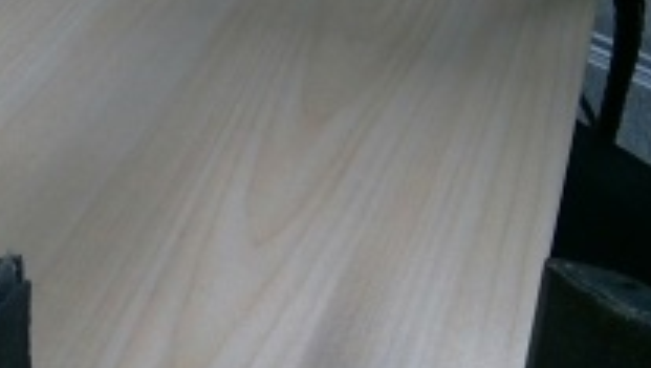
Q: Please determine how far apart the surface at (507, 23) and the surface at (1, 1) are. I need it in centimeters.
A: 15.7 cm
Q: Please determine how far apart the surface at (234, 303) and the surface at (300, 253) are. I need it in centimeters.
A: 2.2 cm
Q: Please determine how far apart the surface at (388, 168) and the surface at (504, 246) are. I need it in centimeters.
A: 3.6 cm
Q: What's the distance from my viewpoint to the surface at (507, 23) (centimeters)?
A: 23.8 cm
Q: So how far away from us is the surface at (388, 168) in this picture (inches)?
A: 7.3 in
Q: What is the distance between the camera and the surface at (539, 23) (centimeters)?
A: 24.3 cm
